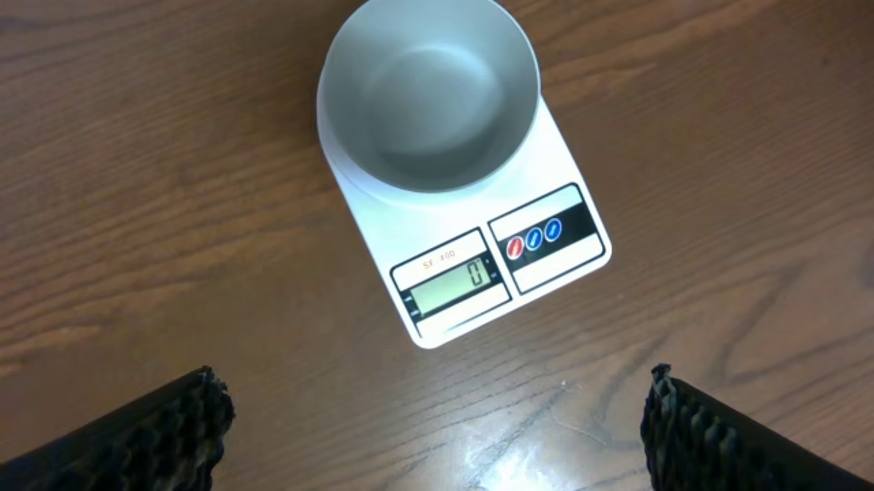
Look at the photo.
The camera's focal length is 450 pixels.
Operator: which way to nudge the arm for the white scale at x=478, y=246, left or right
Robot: right
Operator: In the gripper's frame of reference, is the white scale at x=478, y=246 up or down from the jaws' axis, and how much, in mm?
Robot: down: 60
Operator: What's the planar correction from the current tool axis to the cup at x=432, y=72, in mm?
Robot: left: 5 and up: 46
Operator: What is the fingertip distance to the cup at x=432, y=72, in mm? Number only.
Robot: 240
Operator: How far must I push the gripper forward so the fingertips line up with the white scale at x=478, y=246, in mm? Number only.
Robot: 198
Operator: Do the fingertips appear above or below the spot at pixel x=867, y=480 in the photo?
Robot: above
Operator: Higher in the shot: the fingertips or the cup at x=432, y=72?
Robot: the cup at x=432, y=72
